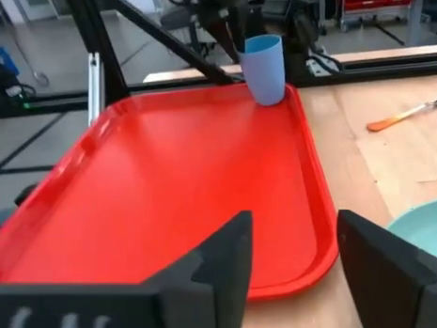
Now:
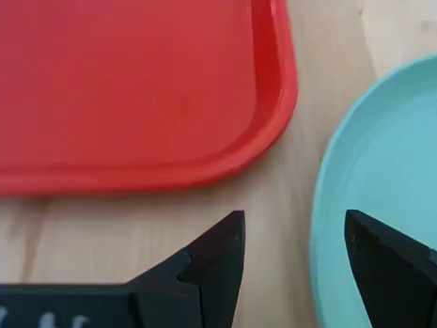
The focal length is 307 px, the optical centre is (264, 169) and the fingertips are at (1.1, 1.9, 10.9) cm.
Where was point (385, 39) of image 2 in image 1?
[395, 195]
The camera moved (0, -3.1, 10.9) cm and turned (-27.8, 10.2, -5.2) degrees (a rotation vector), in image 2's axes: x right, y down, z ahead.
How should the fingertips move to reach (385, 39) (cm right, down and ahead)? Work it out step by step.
In image 1: (395, 195)
Lens distortion: small
With the camera's turn undone = (395, 195) rotated by (27.8, -10.2, 5.2) degrees = (344, 52)
Parallax in x = 344 - 385 = -41 px
Pixels from centre = 344 - 264 = 80 px
Depth = (focal length × move right - pixels from centre × move ahead) / parallax = (307 × 0 - 80 × 10.9) / (-41) = (0 - 872) / (-41) = -872 / (-41) = 21.3 cm
Right of the camera = (x - centre x) × depth / focal length = (385 - 264) × 21.3 / 307 = 8.4 cm
Down from the camera = (y - centre y) × depth / focal length = (39 - 169) × 21.3 / 307 = -9.0 cm
Offset = (right, down, depth) - fingertips = (8.4, -9.0, 21.3) - (1.1, 1.9, 10.9) = (7.3, -10.9, 10.4) cm
Between the fingers? no
